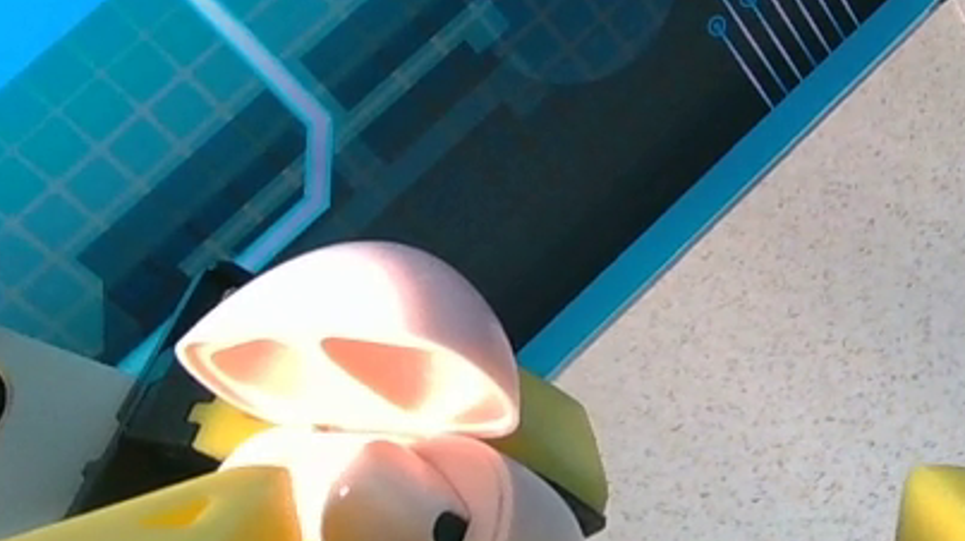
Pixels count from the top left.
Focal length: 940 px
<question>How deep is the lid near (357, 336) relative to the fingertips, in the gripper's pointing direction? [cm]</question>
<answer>approx. 1.3 cm</answer>
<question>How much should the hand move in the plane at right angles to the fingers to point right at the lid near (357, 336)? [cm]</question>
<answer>left 2.5 cm, then up 1.2 cm</answer>
